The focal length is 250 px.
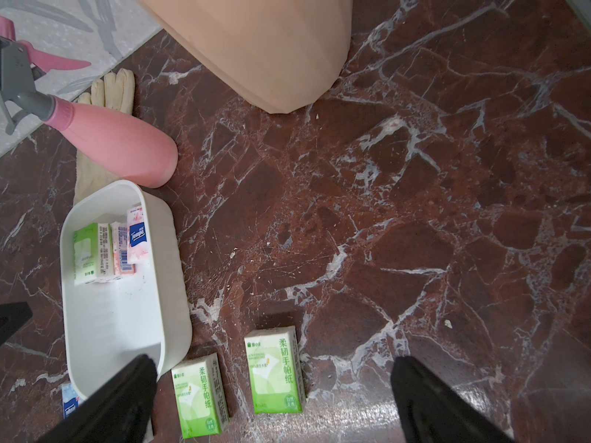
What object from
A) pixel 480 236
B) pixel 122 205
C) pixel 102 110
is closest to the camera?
pixel 480 236

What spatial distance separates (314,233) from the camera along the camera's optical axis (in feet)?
0.98

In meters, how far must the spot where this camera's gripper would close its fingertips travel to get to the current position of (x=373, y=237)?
0.21

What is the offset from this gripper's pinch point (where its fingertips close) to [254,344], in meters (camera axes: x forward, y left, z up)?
(0.176, 0.038, -0.075)

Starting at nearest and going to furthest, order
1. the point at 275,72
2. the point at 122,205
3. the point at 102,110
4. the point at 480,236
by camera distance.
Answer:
the point at 275,72
the point at 480,236
the point at 102,110
the point at 122,205

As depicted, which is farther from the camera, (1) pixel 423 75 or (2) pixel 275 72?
(1) pixel 423 75

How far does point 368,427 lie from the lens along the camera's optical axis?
257 mm

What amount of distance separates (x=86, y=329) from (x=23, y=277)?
0.897 feet

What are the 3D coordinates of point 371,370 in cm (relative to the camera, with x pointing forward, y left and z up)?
(26.4, -7.7, -14.3)

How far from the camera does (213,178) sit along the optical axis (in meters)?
0.35

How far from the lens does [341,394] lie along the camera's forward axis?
268 millimetres

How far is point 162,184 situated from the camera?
366 millimetres

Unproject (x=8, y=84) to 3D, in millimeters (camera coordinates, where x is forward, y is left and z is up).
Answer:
(205, 263, 118)

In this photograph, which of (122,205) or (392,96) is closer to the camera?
(392,96)

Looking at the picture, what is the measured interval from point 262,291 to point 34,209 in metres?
0.52

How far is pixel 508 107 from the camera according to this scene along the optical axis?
0.865ft

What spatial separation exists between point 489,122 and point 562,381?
0.22 m

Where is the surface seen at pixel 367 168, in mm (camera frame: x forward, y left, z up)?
(292, -80, 57)

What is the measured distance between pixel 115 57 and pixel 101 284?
0.41 m

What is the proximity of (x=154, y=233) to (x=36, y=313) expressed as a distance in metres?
0.36

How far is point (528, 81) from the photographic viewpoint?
26.2 cm

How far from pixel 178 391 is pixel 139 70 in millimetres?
484

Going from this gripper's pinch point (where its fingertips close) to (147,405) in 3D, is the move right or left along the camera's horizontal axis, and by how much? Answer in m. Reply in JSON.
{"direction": "left", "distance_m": 0.045}

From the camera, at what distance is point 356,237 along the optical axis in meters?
0.28

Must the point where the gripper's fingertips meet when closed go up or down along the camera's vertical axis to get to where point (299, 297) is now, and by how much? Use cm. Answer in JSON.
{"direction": "down", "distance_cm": 3.2}

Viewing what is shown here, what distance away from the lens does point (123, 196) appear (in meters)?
0.34
